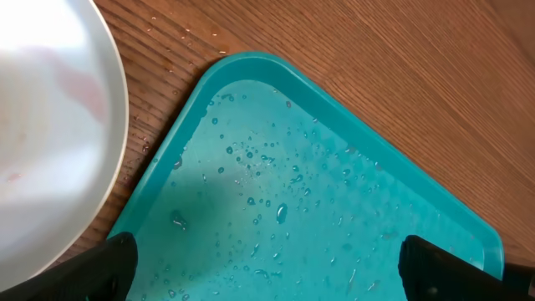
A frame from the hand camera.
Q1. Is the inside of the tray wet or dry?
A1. It is wet, with water drops scattered over it.

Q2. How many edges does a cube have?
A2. Twelve edges

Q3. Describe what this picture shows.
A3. A teal tray dotted with water drops sits on a brown wood-grain surface beside a round white dish, with dark gripper fingertips at the bottom edge.

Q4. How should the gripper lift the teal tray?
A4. Grip it by its raised rim and keep it level so the water drops don't run off.

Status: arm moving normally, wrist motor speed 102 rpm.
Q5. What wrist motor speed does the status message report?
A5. The wrist motor speed is reported as 102 rpm.

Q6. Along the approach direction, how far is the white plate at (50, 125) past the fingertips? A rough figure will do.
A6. 0.06 m

